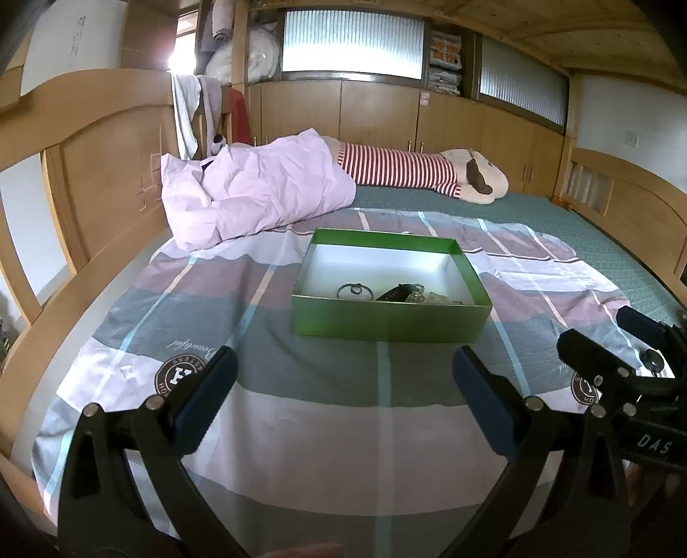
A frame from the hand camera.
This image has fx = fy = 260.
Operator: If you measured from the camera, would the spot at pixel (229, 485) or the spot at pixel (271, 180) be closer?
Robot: the spot at pixel (229, 485)
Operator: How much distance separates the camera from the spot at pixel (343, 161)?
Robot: 1003 millimetres
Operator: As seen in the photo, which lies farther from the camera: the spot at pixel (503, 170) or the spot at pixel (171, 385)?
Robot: the spot at pixel (503, 170)
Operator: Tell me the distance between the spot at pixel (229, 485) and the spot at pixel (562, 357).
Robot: 290 millimetres
